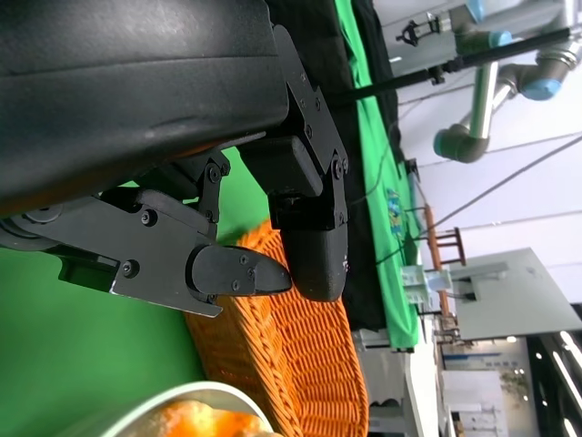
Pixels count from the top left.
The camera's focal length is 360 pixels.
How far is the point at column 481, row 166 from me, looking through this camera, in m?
about 1.889 m

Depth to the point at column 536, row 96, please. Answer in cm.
about 138.1 cm

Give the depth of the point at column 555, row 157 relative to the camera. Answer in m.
about 1.745 m

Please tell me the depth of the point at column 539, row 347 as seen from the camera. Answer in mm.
about 5067 mm

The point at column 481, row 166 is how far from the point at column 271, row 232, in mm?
about 1915 mm

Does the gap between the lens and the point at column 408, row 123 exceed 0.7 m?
yep

